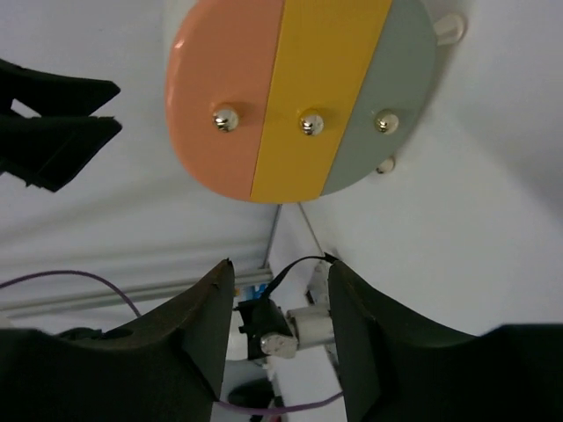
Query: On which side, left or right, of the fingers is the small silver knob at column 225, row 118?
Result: left
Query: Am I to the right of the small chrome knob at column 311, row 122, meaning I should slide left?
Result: No
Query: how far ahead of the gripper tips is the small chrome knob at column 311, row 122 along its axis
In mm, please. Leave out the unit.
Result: 167
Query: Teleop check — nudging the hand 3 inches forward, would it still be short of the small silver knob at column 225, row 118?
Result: Yes
